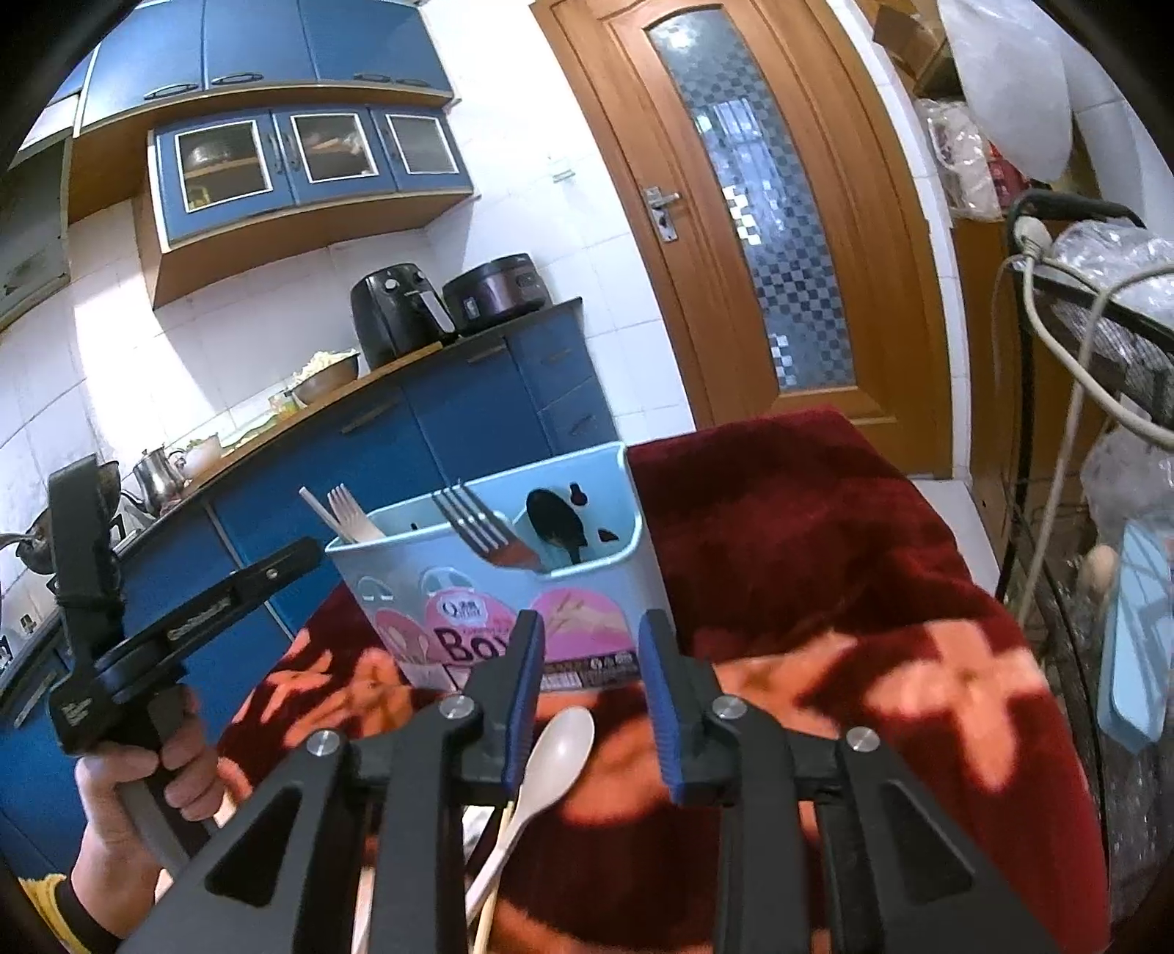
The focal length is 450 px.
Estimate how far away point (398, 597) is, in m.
0.24
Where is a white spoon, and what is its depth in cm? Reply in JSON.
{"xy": [560, 753], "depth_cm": 18.6}
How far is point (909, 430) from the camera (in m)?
1.11
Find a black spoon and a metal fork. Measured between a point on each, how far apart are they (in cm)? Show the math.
Black spoon: pixel (552, 518), depth ≈ 25.0 cm
Metal fork: pixel (475, 521), depth ≈ 17.9 cm
Difference in the image plane ≈ 2.6 cm
Depth difference = 25.0 - 17.9 = 7.1 cm
Distance = sqrt(difference in the image plane^2 + depth difference^2) = sqrt(2.6^2 + 7.1^2) = 7.6 cm
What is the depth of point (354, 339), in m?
1.25
